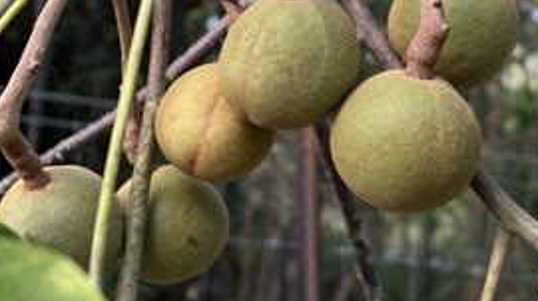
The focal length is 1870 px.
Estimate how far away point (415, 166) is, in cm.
61.6
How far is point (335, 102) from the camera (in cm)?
65.2
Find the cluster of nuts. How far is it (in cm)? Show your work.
Pixel: (283, 94)
Opposite edges: (20, 234), (515, 30)
Span in the image = √((515 − 20)² + (234 − 30)²) = 535 px
Real span ≈ 18.5 cm
Distance = focal length × real span ÷ span in the image = 1870 × 18.5 ÷ 535 = 64.7 cm
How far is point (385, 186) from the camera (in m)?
0.622
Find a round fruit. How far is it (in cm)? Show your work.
Pixel: (405, 142)
Opposite edges: (333, 128), (479, 156)
Span in the image = √((479 − 333)² + (156 − 128)²) = 149 px
Real span ≈ 4.9 cm
Distance = focal length × real span ÷ span in the image = 1870 × 4.9 ÷ 149 = 61.5 cm
